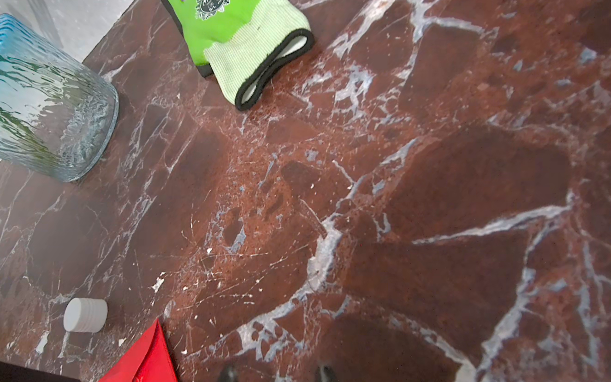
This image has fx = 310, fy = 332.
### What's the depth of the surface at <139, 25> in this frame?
38.6 cm

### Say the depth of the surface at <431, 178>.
16.3 cm

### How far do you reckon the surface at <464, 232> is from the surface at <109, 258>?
27.2 cm

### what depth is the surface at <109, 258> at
25.9 cm

